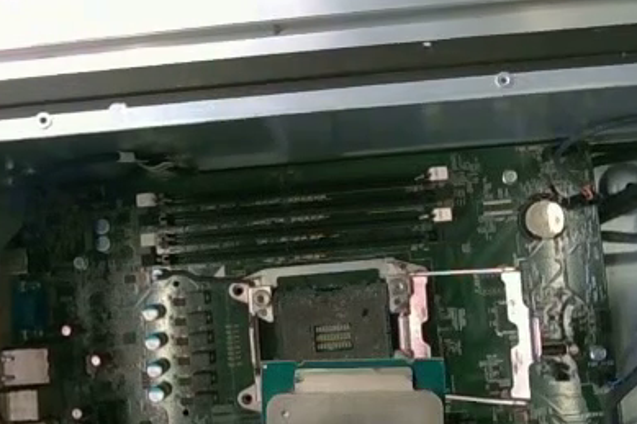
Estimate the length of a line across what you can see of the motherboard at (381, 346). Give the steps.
True size ~ 30.0 cm
Edges: (0, 365), (607, 335)
Apparent size = sqrt((607 - 0)**2 + (365 - 335)**2) = 608 px
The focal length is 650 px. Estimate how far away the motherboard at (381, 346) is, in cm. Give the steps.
Distance = focal length * true size / apparent size = 650 * 30.0 / 608 = 32.1 cm
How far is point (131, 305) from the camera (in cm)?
33.7
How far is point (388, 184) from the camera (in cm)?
33.7
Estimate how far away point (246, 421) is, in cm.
33.1
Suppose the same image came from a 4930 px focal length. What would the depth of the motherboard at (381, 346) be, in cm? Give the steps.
Distance = focal length * true size / apparent size = 4930 * 30.0 / 608 = 243.3 cm
